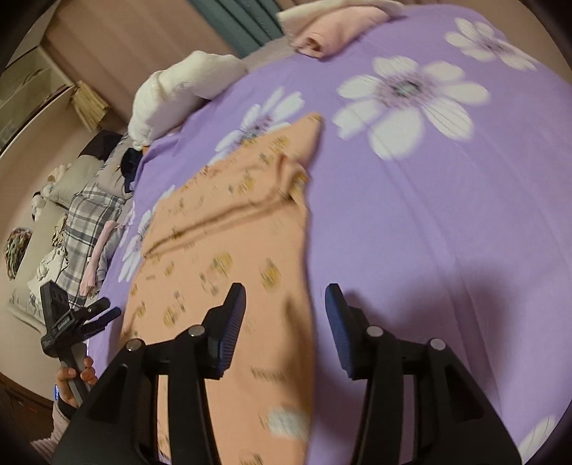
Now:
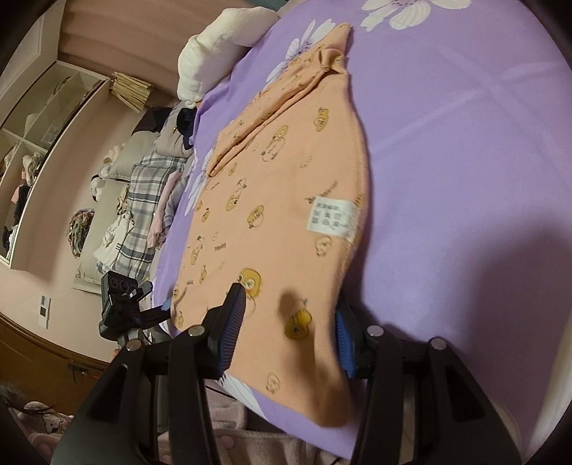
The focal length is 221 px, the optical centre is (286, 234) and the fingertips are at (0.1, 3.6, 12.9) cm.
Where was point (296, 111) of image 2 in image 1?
[242, 238]
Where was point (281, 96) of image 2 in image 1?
[227, 206]
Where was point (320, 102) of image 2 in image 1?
[271, 250]
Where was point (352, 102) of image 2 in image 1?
[307, 270]
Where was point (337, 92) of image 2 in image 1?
[292, 247]
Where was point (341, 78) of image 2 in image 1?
[300, 224]
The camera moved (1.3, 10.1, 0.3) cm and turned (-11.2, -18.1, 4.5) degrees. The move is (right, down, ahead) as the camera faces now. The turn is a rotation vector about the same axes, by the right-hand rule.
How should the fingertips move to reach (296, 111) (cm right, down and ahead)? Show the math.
Same point in image 1: (242, 238)
Lens distortion: too large to triangulate
Depth by eye ~ 22.2 cm
Right of the camera ~ 1.1 cm
Down from the camera ~ -14.0 cm
Offset = (right, down, depth) - fingertips = (1.1, -14.0, 22.2) - (0.1, 3.6, 12.9) = (1.0, -17.6, 9.3) cm
If I closed now, would that point be between the fingertips? no
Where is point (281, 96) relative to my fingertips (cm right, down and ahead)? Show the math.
Same point in image 1: (227, 206)
Lens distortion: too large to triangulate
Depth by eye ~ 26.2 cm
Right of the camera ~ -0.7 cm
Down from the camera ~ -19.1 cm
Offset = (right, down, depth) - fingertips = (-0.7, -19.1, 26.2) - (0.1, 3.6, 12.9) = (-0.8, -22.7, 13.3) cm
If I closed now, would that point be between the fingertips? no
